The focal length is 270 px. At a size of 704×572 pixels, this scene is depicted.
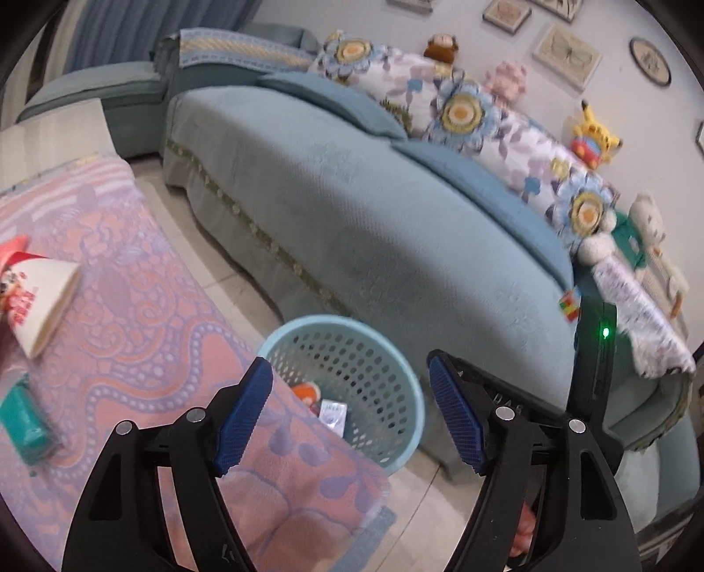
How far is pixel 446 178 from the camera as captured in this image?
66.9 cm

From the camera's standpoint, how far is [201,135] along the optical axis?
0.61m

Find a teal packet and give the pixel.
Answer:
[24,423]

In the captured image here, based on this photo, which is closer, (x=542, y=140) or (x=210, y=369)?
(x=210, y=369)

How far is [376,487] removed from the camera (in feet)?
0.50

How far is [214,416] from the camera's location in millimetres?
71

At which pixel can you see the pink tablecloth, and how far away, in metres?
(145, 307), 0.162 metres

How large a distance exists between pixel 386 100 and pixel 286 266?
29.54 inches

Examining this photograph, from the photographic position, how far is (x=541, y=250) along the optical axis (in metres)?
0.59

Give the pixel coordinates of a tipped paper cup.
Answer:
[38, 298]

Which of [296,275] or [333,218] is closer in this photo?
[333,218]

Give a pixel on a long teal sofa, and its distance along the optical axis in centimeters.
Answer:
(352,210), 44.8 centimeters

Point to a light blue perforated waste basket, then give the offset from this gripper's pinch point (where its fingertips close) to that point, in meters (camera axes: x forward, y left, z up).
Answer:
(387,348), offset (0.328, -0.061, -0.063)

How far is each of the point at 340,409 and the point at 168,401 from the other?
1.278 feet

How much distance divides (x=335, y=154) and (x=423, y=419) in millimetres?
533

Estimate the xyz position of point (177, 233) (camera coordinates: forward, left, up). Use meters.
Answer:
(0.732, 0.564, 0.186)

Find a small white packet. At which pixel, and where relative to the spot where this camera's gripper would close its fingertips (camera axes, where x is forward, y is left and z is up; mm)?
[333, 414], offset (336, 35, -193)

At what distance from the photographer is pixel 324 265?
1.734ft

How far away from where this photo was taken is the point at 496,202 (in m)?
0.64

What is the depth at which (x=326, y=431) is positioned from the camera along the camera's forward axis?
6.83 inches

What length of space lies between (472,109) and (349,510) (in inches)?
42.18

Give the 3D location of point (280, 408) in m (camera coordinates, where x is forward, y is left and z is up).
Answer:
(0.166, 0.048, -0.078)

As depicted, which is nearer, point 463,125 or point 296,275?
point 296,275
